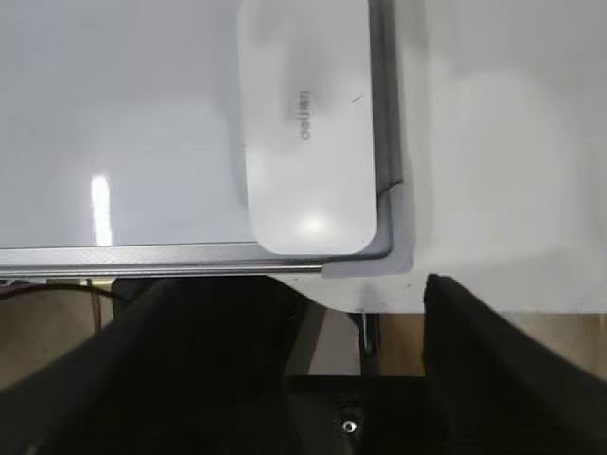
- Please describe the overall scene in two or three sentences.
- A white object with rounded corners and small grey lettering rests near the corner of a glossy, pale board with a metallic frame and a grey corner piece. The board lies on a white surface, and a bright reflection is visible on its left side. Dark gripper parts appear along the lower edge of the view, with a brownish floor partly visible beyond the white surface.
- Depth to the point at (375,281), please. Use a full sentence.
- From the viewpoint of this photo, the point at (375,281) is 10.0 inches away.
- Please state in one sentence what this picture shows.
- The picture shows a white, rounded rectangular object lying near the corner of a framed, glossy pale board, with dark gripper parts in the foreground.
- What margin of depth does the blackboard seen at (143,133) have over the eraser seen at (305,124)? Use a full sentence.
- The additional distance from the camera to the blackboard seen at (143,133), beyond the eraser seen at (305,124), is 1.8 inches.
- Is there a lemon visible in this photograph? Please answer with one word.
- No
